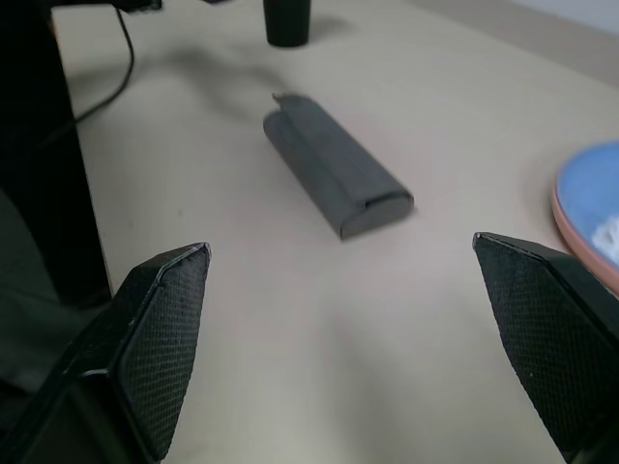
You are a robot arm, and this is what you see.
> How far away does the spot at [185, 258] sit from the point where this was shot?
3.4 in from the camera.
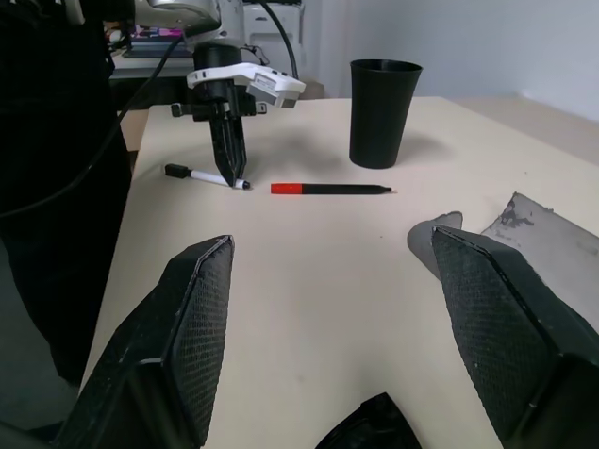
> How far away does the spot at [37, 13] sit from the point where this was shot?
11.5 in from the camera.
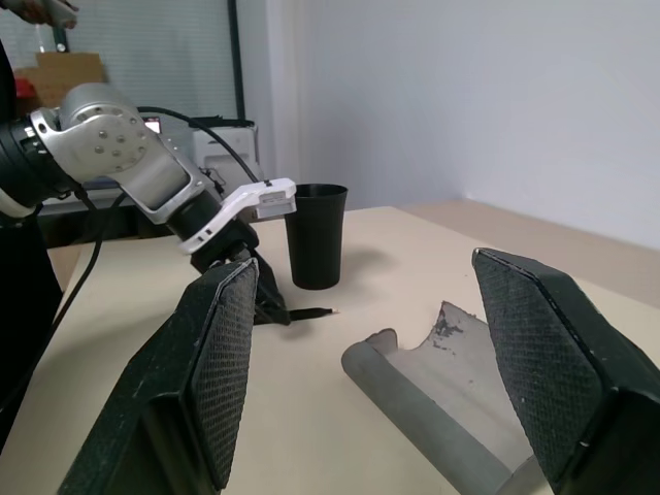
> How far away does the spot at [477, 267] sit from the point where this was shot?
4.0 in from the camera.
